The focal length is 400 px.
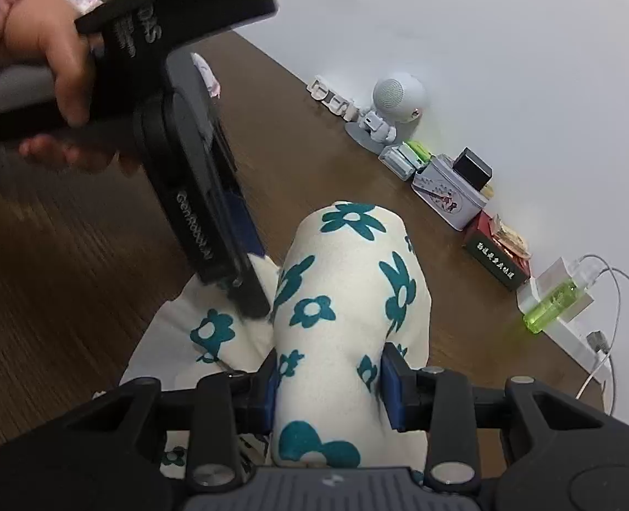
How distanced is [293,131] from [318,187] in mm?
118

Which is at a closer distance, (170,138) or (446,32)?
(170,138)

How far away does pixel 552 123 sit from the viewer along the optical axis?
0.53 m

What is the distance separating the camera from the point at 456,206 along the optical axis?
0.57 m

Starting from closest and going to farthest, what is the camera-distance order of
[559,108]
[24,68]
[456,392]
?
1. [456,392]
2. [24,68]
3. [559,108]

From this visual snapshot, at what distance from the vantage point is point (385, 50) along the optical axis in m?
0.63

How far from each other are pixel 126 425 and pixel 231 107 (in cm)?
46.0

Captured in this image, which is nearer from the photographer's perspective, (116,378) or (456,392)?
(456,392)

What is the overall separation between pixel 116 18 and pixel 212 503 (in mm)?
170

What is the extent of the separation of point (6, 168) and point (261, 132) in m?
0.30

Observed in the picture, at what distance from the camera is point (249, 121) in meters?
0.47

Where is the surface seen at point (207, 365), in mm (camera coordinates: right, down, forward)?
(-57, 58, 209)

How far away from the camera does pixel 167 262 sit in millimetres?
255

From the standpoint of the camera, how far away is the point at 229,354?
0.693 ft

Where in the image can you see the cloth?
(352, 290)

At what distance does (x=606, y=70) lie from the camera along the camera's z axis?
1.509ft

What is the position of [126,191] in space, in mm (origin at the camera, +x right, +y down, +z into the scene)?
(-138, -46, 277)

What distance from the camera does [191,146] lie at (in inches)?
6.70
